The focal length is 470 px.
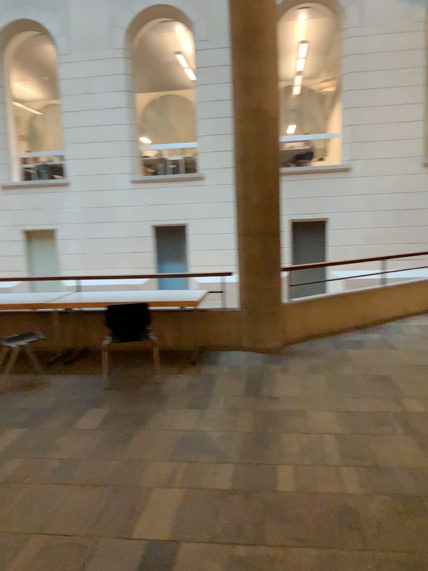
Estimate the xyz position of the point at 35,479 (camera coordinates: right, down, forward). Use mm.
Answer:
(-1103, 1204, 2914)

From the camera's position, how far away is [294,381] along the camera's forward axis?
4453mm

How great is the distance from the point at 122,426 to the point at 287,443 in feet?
4.18

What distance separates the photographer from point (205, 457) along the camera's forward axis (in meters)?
3.11

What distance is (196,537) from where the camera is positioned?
2332 mm

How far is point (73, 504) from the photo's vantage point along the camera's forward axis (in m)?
2.64

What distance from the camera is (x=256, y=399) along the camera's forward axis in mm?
4074

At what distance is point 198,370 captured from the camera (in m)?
4.94

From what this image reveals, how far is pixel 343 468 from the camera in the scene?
2.89 m

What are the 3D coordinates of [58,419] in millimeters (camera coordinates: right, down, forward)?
(-1264, 1091, 3812)

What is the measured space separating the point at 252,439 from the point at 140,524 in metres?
1.10

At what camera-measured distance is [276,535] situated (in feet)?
7.58

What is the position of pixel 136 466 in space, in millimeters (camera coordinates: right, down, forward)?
(-504, 1163, 3021)

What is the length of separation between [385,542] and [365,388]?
2029 millimetres

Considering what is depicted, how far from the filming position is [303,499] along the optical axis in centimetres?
259
